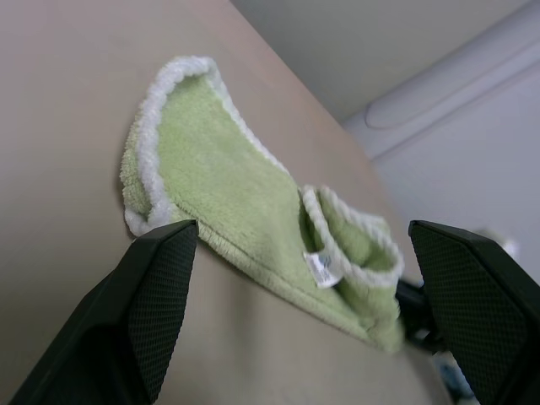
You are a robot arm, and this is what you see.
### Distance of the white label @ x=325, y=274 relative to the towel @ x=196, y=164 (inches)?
Approximately 4.9in.

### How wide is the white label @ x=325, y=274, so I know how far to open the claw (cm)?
Approximately 1.7cm.

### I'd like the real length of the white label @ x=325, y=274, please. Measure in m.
Approximately 0.026m.

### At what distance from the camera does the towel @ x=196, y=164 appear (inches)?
Approximately 7.4in.

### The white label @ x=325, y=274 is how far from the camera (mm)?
Approximately 243mm.

